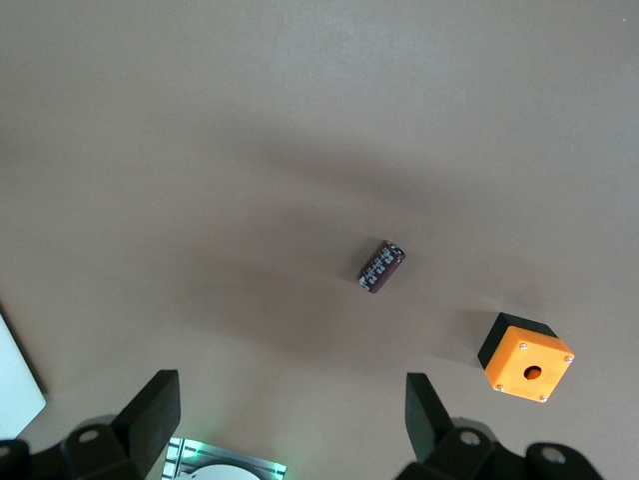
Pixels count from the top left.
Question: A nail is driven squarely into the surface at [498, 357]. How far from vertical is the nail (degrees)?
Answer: 89

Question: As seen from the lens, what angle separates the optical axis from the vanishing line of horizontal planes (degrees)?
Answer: 68

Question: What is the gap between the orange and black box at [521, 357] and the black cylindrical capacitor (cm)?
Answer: 15.6

